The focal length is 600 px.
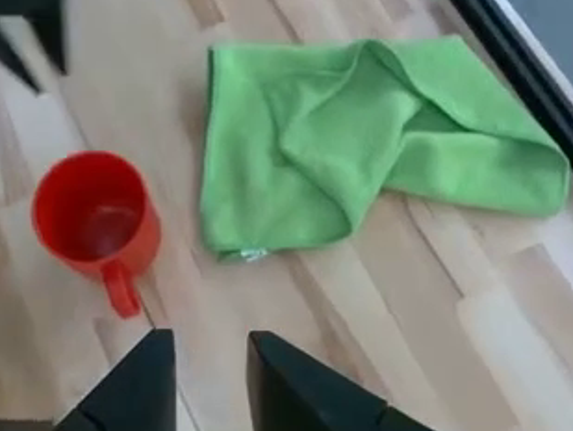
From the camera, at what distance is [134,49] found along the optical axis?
0.561m

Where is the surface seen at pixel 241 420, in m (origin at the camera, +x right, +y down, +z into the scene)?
(-0.034, 0.158, 0.459)

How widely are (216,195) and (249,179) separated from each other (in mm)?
31

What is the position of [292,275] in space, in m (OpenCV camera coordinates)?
(0.003, 0.049, 0.498)

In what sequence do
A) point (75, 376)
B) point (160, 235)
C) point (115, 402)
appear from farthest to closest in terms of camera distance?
1. point (160, 235)
2. point (75, 376)
3. point (115, 402)

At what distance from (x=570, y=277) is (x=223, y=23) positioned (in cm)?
36.2

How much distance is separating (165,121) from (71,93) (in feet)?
0.315

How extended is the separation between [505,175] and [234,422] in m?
0.290

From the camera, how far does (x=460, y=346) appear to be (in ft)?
1.598

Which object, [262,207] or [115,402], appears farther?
[262,207]

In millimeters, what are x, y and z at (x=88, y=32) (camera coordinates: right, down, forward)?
(-190, -176, 565)

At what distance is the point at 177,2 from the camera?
0.579m

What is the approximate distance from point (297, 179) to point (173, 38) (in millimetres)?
189

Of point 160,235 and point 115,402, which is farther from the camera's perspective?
point 160,235

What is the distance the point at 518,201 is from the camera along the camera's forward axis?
516mm

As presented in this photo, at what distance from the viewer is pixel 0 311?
0.475 metres

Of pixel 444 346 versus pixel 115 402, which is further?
pixel 444 346

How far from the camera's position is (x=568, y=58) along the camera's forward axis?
165.1cm

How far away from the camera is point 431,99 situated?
1.731 ft

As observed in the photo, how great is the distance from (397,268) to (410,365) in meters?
0.076

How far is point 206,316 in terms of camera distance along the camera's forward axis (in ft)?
1.585

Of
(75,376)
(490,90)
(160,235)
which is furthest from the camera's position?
(490,90)

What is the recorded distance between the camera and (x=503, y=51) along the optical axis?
22.00 inches
